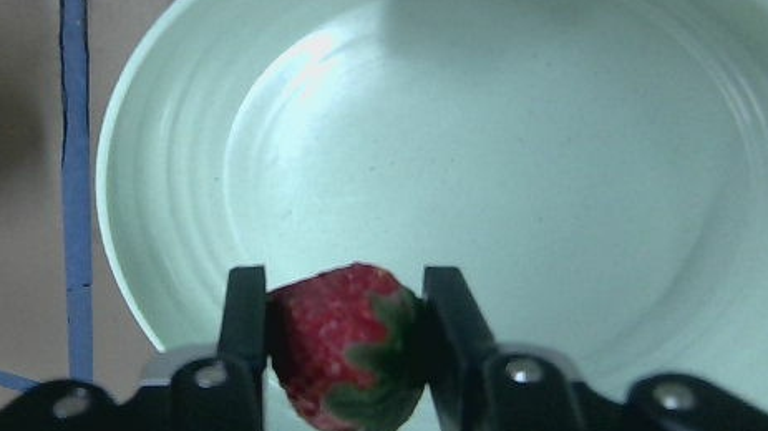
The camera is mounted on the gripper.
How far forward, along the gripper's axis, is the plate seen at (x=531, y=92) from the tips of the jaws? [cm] 4
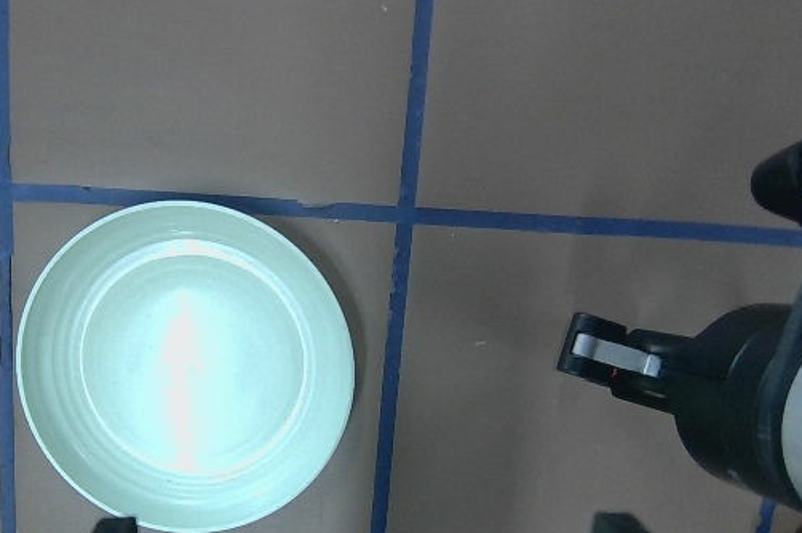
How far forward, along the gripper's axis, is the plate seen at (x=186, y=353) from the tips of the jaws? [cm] 29
